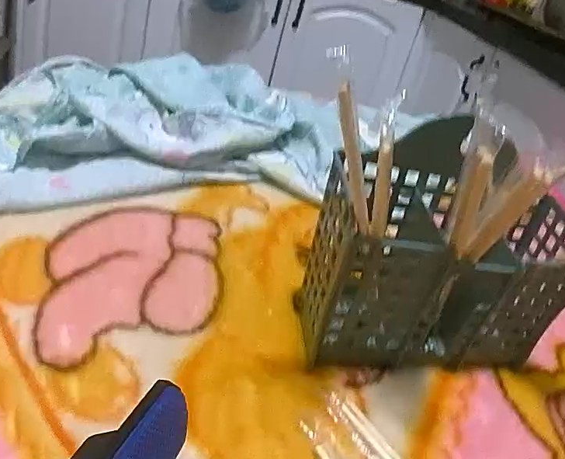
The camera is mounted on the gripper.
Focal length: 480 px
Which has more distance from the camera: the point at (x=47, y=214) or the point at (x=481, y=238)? It would be the point at (x=47, y=214).
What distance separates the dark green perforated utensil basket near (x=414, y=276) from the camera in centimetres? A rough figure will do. It's 26 centimetres away.
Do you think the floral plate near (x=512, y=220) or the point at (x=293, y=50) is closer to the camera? I'd need a view that shows the floral plate, and this one doesn't.
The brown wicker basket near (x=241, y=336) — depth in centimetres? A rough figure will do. No brown wicker basket in view, so I can't say.
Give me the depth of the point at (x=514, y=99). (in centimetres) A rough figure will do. About 91 centimetres.
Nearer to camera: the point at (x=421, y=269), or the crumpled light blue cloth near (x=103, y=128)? I'd say the point at (x=421, y=269).
